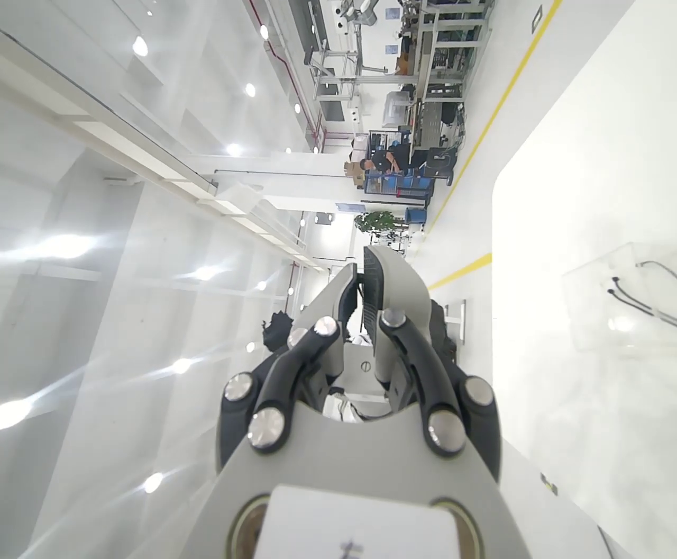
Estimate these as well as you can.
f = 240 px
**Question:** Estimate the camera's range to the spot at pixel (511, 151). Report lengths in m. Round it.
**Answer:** Depth: 1.95 metres.

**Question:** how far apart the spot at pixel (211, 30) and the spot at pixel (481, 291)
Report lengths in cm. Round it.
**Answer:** Approximately 580 centimetres.

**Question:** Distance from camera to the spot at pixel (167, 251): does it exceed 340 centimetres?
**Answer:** yes

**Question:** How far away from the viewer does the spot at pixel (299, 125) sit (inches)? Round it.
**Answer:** Maybe 245 inches.

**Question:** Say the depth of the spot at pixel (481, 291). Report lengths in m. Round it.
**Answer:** It's about 2.26 metres away.

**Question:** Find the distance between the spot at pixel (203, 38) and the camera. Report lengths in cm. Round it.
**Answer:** Somewhere near 375 centimetres.

